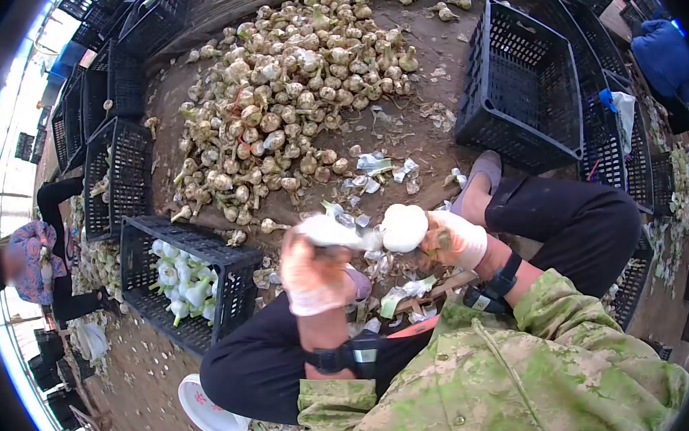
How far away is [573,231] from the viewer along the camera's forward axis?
0.262m

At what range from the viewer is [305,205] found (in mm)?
686

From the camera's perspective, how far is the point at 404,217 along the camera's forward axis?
11.81 inches

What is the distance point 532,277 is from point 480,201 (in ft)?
0.886

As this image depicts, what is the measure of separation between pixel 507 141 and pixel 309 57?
0.556 meters

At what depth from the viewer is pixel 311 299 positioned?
0.917 ft

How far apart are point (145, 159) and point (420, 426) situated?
3.814ft

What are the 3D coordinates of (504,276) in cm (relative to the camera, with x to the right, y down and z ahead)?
(22.1, 8.4, 28.2)

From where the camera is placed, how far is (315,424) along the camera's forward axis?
0.821ft

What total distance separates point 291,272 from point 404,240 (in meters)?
0.141

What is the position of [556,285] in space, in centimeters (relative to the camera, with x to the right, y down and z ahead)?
(28.6, 9.4, 23.1)

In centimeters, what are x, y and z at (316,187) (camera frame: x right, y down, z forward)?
(-7.8, -7.9, 68.6)

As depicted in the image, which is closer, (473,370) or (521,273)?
(473,370)

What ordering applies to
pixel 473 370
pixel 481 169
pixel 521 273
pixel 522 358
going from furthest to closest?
pixel 481 169
pixel 521 273
pixel 473 370
pixel 522 358

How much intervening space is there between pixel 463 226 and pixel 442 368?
185mm

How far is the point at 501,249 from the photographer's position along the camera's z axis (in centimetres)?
29.1

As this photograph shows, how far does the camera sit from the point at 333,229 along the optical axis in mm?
286

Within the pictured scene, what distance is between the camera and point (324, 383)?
0.884 ft

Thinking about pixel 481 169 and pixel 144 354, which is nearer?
pixel 481 169

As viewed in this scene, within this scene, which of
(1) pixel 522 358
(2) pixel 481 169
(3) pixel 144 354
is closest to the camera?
(1) pixel 522 358

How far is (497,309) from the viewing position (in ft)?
1.019

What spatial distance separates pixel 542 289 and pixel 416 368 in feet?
0.662

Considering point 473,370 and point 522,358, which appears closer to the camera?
point 522,358
